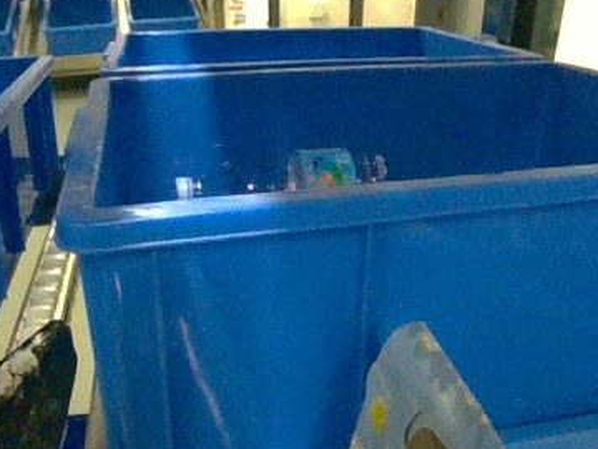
### What distance is the spot at pixel (527, 20) from the camera at? Give it in inches. Roughly is fine. Spell it out.
Thirty-three inches.

### How far does the spot at pixel (4, 431) lie from the point of view of this shot? Give it in inches. Roughly is fine. Spell it out.
Three inches.

### I want the one farther from the camera, the spot at pixel (454, 160) or the spot at pixel (492, 40).
The spot at pixel (492, 40).

### Is the spot at pixel (328, 338) less than 20 inches from the camera? True or false?
True.

### Depth to the spot at pixel (552, 423), please. Give it in inches. Roughly is fine. Spell it out.
Sixteen inches.

### Find the distance between the spot at pixel (527, 20) and the spot at pixel (4, 431). Give it in inches. Roughly is fine. Spell it out.
Thirty-four inches.

### So is the spot at pixel (562, 82) further from the camera than 10 inches, would you say? True or false?
True.

